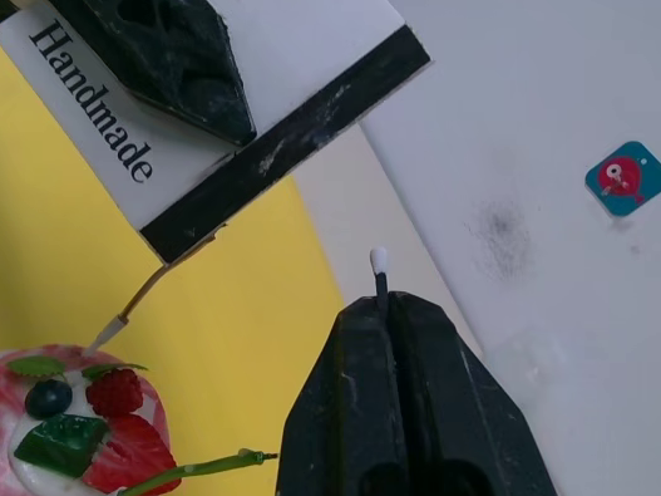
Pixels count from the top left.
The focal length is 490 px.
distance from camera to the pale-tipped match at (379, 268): 11 cm
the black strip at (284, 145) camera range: 12 cm
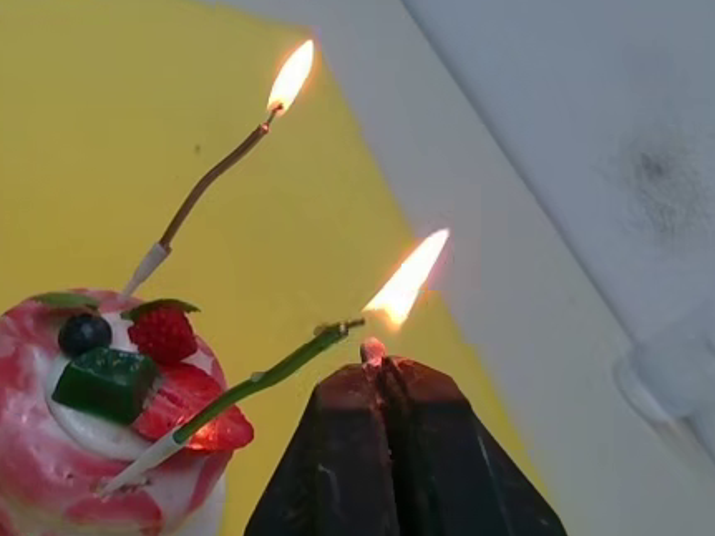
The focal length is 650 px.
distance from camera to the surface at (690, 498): 53 cm
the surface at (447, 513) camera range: 6 cm
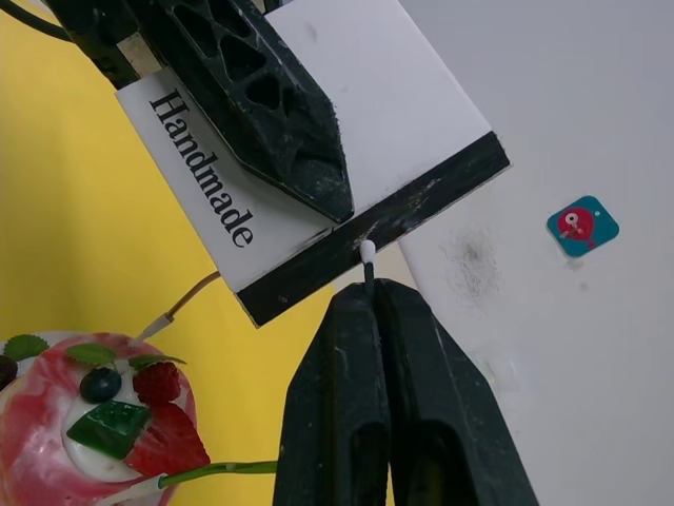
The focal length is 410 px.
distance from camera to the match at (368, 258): 11 cm
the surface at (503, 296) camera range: 64 cm
